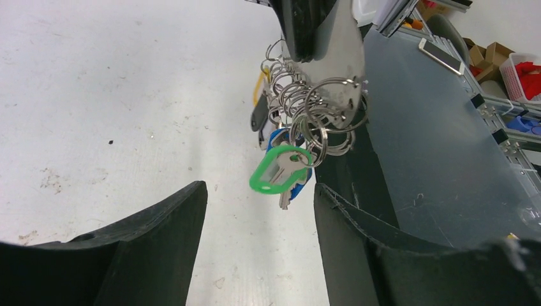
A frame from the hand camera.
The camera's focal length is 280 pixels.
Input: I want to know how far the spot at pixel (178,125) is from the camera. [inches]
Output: 16.4
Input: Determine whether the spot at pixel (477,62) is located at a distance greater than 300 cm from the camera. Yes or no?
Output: no
